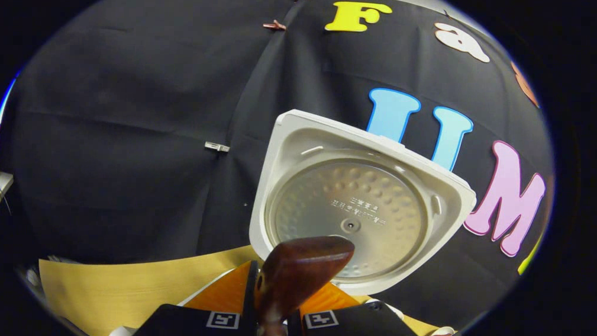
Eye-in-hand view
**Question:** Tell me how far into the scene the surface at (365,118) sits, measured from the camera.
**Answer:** 53.0 cm

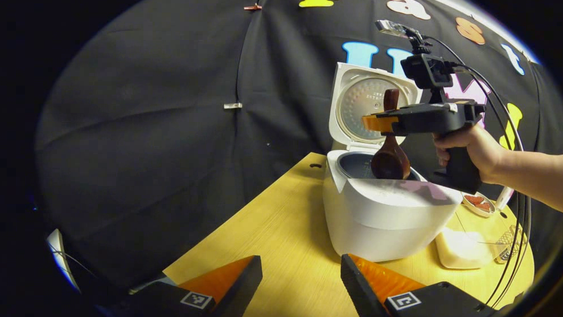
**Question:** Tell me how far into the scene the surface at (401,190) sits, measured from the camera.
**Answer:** 21.1 cm

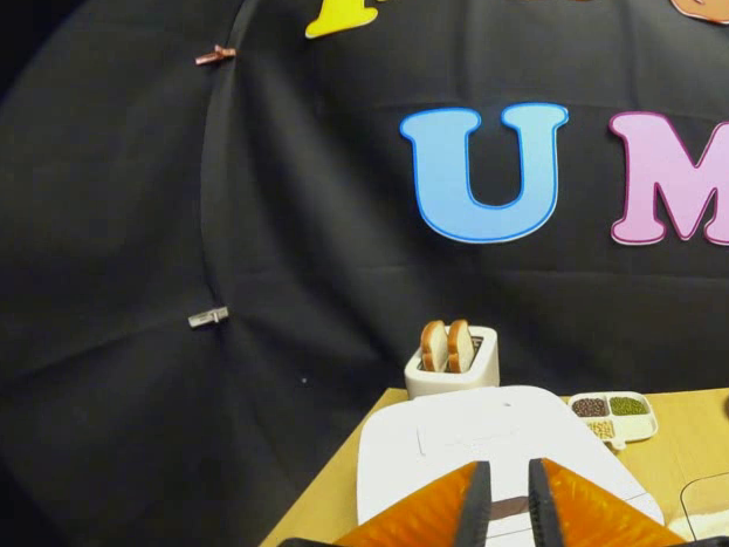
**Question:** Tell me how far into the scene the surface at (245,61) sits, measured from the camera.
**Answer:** 80.5 cm

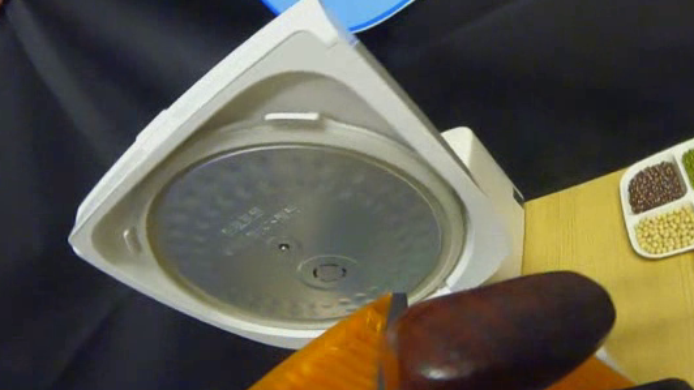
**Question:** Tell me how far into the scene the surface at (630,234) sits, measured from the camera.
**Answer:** 37.6 cm

